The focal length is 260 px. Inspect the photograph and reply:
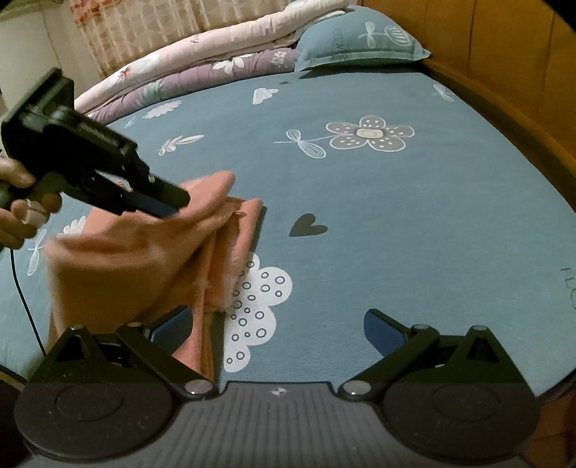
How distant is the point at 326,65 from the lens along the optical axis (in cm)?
68.7

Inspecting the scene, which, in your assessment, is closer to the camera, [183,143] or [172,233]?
[172,233]

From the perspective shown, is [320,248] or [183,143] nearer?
[320,248]

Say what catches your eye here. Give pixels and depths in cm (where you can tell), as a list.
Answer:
- sweater (126, 259)
- blue pillow (360, 39): 60.7 cm
- cable (30, 316)

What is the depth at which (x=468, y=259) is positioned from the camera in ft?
0.757

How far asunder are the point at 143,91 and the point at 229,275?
1.012 m

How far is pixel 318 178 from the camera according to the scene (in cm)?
35.9

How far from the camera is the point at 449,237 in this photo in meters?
0.254

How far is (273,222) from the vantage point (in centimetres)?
31.7

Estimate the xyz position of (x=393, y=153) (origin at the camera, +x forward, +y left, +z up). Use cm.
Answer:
(37.2, -18.0, 14.7)

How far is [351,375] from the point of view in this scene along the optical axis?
0.191 m

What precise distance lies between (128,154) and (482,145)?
0.533 meters

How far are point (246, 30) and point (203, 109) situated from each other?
388 mm

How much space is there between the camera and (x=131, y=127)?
2.432 feet

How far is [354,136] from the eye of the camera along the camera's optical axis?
16.73 inches

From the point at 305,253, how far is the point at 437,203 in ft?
0.597

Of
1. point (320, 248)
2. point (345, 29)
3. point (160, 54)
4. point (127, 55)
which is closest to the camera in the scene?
point (320, 248)

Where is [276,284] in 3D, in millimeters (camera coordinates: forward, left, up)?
(260, 2, -36)
